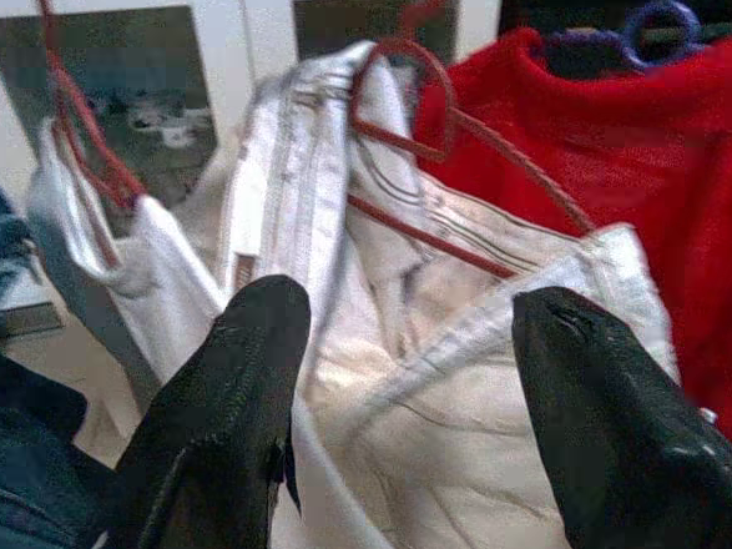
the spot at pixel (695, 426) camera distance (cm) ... 6
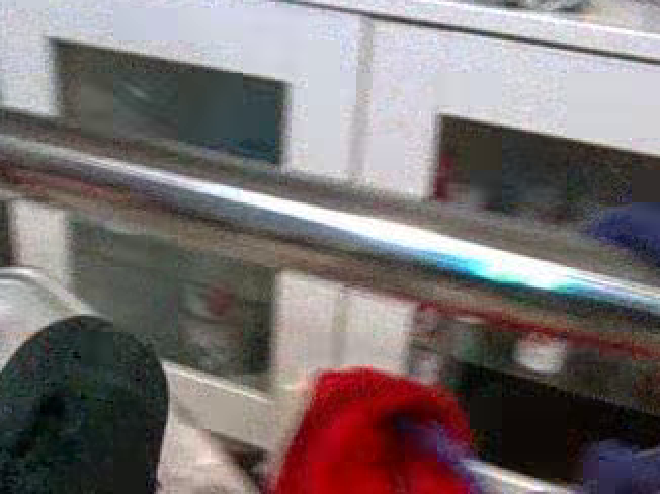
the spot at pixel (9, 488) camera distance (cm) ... 7
